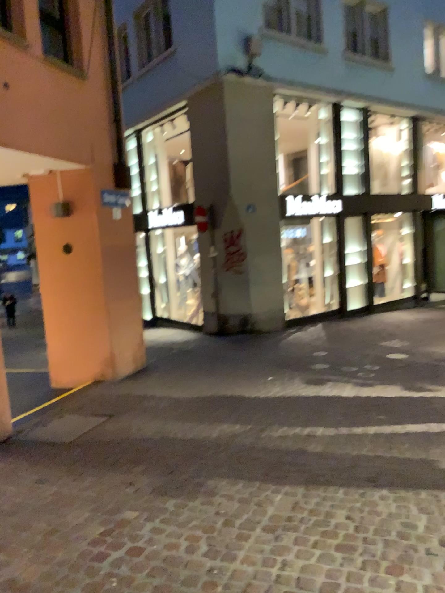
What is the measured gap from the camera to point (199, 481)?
11.0 ft

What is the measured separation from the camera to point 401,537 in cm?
257

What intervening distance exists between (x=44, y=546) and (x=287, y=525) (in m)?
1.30

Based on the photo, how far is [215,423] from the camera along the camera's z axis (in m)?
4.54

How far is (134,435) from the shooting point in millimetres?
4289

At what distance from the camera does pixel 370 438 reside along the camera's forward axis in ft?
13.2

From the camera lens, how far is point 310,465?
3.54 metres

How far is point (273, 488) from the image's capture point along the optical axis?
10.5ft

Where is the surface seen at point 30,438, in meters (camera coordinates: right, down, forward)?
(-1.66, 1.28, 4.28)

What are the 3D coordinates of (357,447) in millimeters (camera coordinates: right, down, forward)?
(1055, 1225, 3852)

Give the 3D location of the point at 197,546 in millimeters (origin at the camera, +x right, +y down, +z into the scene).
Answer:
(-127, 1327, 2555)

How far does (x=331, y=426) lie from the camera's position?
4348 millimetres

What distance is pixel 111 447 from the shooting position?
4.03 metres

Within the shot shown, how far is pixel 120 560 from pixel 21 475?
1448mm
